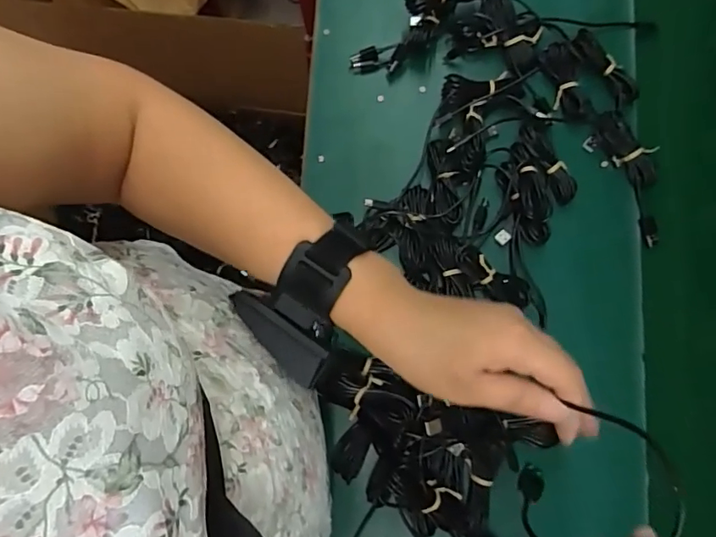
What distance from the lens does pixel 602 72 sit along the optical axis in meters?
0.549

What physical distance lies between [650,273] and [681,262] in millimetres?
35

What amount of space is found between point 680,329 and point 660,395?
0.080 metres

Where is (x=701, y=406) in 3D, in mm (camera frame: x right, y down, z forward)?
(375, 151, 576)

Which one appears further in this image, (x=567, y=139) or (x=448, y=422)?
(x=567, y=139)

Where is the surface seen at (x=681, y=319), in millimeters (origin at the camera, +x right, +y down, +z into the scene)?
(365, 58, 594)

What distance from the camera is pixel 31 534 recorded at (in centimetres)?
14.4

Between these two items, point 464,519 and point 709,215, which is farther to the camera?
point 709,215

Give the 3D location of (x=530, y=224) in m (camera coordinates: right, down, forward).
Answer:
(0.167, -0.043, 0.512)

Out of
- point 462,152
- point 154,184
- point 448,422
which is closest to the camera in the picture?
point 154,184

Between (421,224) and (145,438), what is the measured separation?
390 millimetres

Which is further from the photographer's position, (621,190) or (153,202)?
(621,190)

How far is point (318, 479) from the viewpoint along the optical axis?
13.65 inches

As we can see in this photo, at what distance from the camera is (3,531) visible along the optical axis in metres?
0.140

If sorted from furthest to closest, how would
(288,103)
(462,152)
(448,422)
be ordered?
1. (288,103)
2. (462,152)
3. (448,422)

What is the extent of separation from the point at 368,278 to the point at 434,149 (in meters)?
0.288

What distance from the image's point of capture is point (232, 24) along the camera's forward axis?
0.715 metres

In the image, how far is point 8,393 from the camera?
0.442ft

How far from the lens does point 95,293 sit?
6.83 inches

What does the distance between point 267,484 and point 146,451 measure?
0.477 ft

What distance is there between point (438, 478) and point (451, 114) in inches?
13.79

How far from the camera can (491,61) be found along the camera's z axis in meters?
0.571

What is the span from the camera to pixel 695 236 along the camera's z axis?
58.8 centimetres
